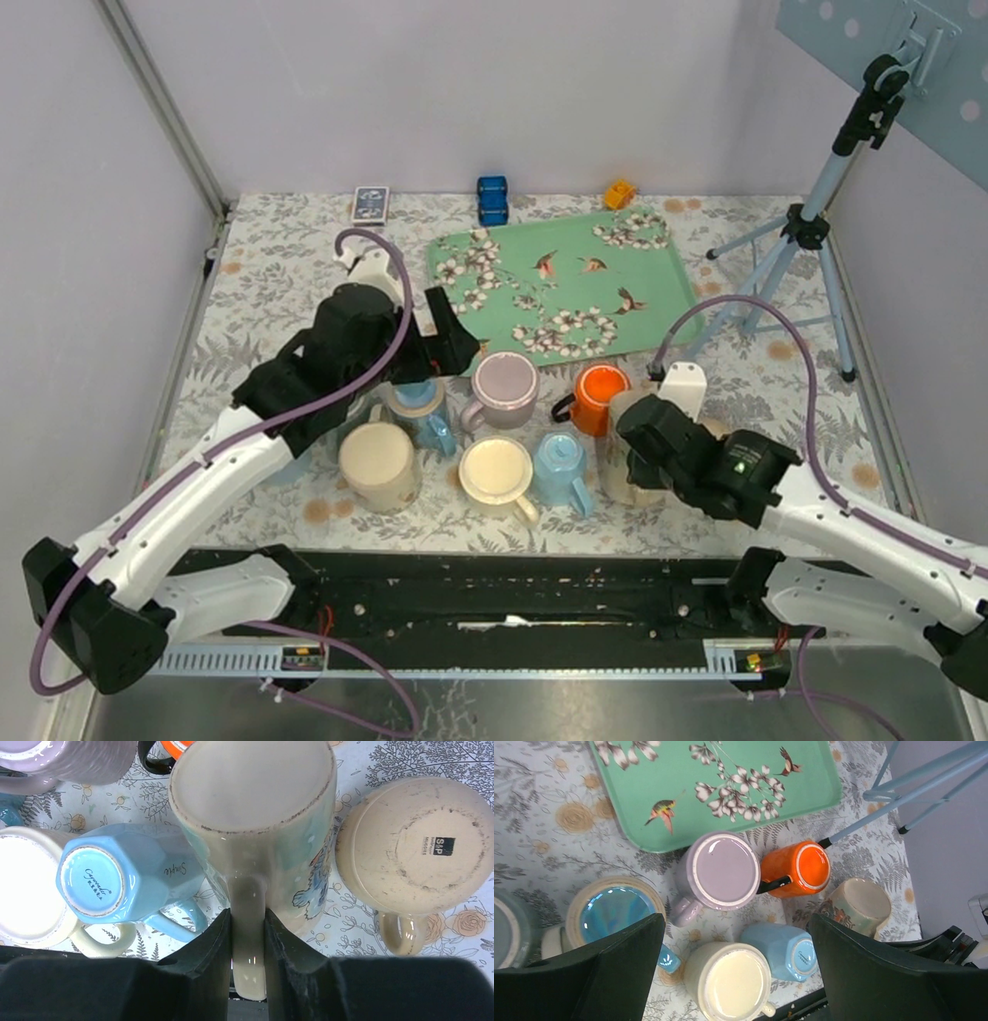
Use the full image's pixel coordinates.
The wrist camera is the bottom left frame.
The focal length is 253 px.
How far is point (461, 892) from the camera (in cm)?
15.4
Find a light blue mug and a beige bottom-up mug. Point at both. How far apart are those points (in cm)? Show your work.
Light blue mug: pixel (111, 879), depth ≈ 16.0 cm
Beige bottom-up mug: pixel (418, 840), depth ≈ 15.0 cm
Gap in the image plane ≈ 19.1 cm
Depth gap = 16.0 − 15.0 = 1.0 cm
Total distance = √(gap in the image plane² + depth gap²) = √(19.1² + 1.0²) = 19.1 cm
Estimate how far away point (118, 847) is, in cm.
15.7
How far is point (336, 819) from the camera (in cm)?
23.8
